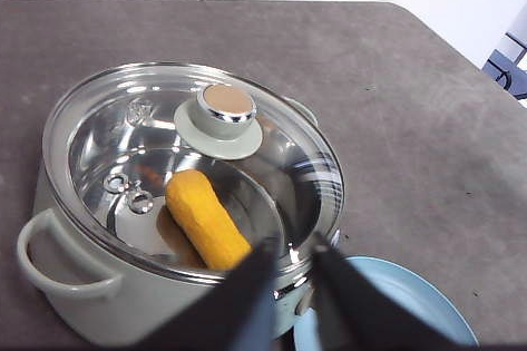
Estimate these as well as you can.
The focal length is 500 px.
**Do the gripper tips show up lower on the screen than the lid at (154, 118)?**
Yes.

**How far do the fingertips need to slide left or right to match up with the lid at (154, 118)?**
Left 12.7 cm.

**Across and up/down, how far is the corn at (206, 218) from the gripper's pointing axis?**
Left 7.6 cm and down 14.0 cm.

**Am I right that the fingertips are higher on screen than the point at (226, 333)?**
Yes.

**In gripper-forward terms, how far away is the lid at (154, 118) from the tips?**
32.3 cm.

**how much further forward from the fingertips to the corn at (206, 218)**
27.3 cm.

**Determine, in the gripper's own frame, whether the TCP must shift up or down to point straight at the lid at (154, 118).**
Down.

